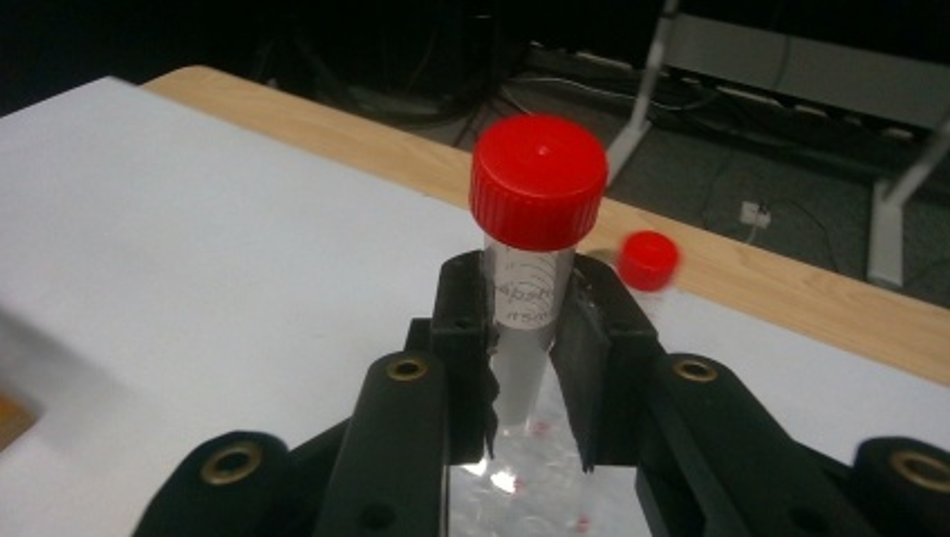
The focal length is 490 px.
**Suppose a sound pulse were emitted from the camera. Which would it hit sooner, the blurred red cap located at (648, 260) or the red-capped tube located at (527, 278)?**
the red-capped tube

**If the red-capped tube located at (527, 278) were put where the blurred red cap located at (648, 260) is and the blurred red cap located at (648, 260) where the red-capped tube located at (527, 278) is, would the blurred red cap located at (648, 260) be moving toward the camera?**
yes

